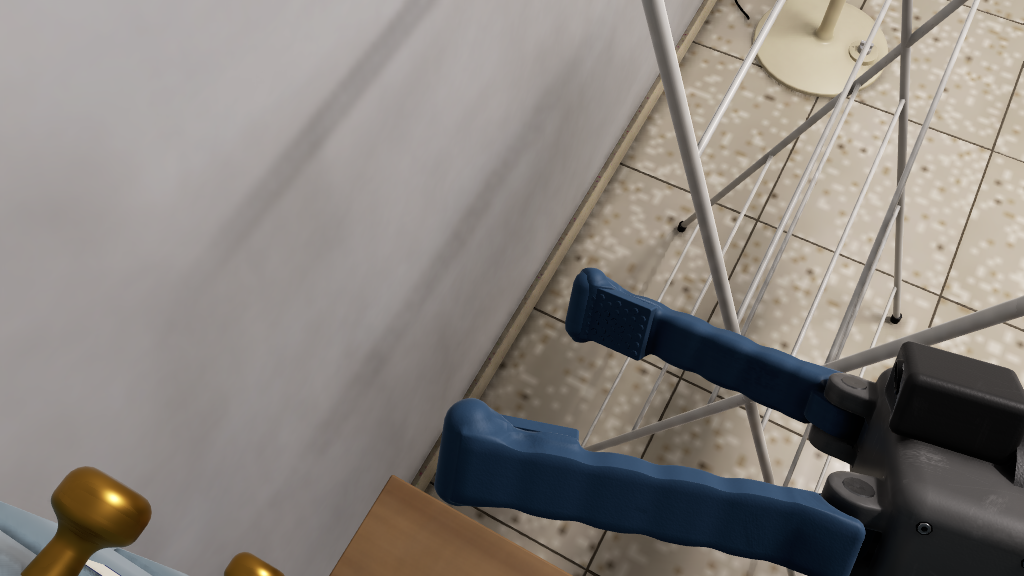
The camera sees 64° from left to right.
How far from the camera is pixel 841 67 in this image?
6.567 ft

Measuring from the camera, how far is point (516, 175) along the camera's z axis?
4.307ft

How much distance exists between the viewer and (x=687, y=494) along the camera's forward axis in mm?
239

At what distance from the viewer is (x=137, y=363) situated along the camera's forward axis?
654 mm

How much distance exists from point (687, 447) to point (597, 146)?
2.087ft

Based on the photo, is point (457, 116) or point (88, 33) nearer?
point (88, 33)

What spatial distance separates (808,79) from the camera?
6.552 feet

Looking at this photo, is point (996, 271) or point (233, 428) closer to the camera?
point (233, 428)

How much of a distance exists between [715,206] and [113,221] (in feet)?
4.92

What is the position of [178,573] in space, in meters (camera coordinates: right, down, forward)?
(-0.133, 0.114, 0.330)

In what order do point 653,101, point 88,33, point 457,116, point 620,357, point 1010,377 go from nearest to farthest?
point 1010,377 → point 88,33 → point 457,116 → point 620,357 → point 653,101

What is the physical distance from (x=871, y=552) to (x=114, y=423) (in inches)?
23.34

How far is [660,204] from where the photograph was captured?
6.144 feet

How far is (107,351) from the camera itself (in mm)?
616

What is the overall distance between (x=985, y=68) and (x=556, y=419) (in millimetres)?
1386

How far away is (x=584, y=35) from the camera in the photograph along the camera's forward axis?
1.32 m

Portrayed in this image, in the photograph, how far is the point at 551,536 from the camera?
5.065 ft

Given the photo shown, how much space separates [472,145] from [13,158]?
67.1cm

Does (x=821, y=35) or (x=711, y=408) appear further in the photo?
(x=821, y=35)

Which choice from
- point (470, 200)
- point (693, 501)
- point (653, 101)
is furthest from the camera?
point (653, 101)

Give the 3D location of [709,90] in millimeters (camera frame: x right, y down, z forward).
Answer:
(484, -484, 2019)

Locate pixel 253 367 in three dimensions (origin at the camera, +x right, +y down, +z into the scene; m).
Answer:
(-0.258, 0.079, 0.822)

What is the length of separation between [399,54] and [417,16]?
4.2cm
